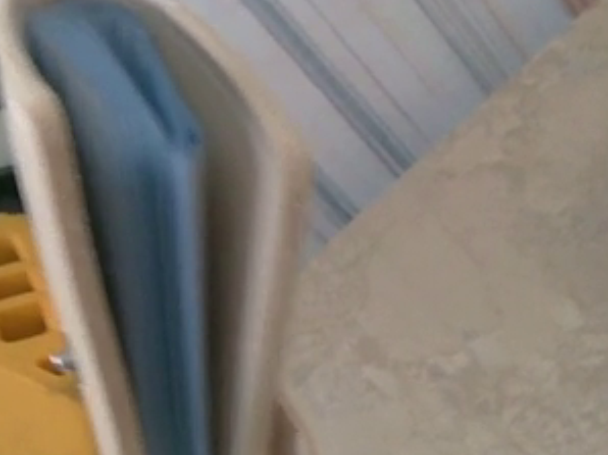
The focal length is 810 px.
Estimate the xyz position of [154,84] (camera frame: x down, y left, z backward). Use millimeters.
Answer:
(-19, 20, -104)

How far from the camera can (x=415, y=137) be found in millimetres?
774

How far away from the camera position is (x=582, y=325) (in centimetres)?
47.1

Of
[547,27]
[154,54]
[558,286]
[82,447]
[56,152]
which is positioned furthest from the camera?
[547,27]

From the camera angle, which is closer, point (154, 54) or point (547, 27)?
point (154, 54)

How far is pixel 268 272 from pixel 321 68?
25.55 inches

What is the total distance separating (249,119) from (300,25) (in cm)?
63.2

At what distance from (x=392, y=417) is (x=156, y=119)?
45.2 cm

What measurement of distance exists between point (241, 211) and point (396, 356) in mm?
476

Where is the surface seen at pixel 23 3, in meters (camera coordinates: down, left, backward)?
(-0.033, 0.041, -0.115)

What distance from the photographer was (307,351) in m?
0.636

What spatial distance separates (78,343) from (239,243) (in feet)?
0.080

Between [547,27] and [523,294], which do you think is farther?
[547,27]

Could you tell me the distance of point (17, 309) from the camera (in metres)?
0.170

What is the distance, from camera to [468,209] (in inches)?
24.34

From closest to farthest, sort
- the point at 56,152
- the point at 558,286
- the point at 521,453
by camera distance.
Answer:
the point at 56,152
the point at 521,453
the point at 558,286

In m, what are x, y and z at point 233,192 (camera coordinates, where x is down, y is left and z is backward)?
(-0.004, 0.009, -0.100)

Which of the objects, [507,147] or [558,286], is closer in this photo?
[558,286]

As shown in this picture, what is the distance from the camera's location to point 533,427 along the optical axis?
44.5cm

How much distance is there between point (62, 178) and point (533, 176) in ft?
1.779

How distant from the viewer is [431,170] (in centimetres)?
69.1

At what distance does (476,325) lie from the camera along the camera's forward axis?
20.80 inches

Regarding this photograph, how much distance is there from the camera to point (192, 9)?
68.1cm
